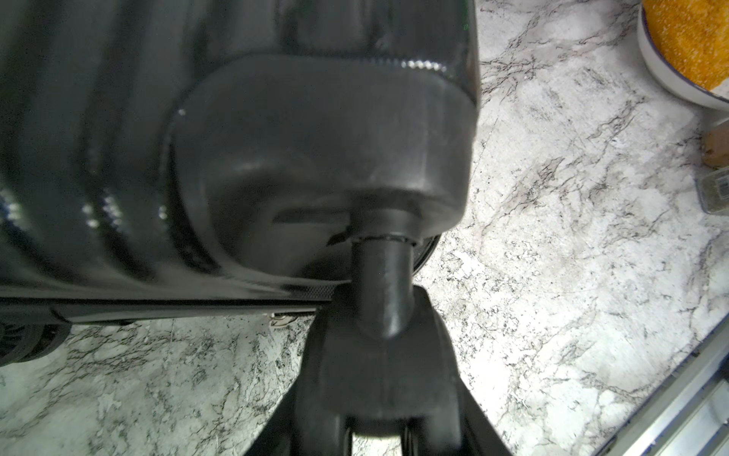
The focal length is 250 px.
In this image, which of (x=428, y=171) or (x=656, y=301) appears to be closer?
(x=428, y=171)

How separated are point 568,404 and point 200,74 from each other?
336 mm

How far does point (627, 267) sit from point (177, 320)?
45.0 centimetres

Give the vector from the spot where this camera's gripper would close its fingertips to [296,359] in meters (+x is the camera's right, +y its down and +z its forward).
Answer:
(-0.068, 0.062, 0.142)

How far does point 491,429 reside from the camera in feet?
0.205

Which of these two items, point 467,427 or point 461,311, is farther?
point 461,311

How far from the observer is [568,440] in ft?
0.744

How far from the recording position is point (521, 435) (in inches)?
8.93

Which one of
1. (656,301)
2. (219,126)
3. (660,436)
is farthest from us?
(656,301)

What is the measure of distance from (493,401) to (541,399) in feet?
0.148

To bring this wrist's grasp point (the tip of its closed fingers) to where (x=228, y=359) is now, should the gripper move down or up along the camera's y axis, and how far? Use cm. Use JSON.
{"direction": "down", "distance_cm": 6.2}

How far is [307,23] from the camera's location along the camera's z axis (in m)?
0.052

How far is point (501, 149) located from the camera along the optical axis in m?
0.288

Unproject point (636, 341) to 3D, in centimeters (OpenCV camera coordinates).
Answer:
(25.8, 10.1, 24.7)

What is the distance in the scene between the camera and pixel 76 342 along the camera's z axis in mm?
237

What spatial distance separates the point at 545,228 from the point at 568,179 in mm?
63

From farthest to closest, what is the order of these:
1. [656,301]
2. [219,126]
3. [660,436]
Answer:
[656,301] → [660,436] → [219,126]

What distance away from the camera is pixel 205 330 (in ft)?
0.785

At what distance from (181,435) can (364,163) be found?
0.970ft

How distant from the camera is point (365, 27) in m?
0.052

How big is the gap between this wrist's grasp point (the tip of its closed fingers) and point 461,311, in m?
0.180

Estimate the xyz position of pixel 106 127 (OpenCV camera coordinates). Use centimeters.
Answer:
(-5.8, -2.1, 5.6)

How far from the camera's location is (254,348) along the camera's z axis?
0.238m

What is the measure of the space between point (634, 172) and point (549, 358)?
0.221 meters

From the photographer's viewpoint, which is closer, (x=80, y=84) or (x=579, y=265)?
(x=80, y=84)

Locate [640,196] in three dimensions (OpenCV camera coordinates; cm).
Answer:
(29.8, -3.5, 28.0)

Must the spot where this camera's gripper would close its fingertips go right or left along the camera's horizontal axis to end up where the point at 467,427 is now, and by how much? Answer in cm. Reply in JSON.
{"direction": "right", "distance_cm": 2.4}
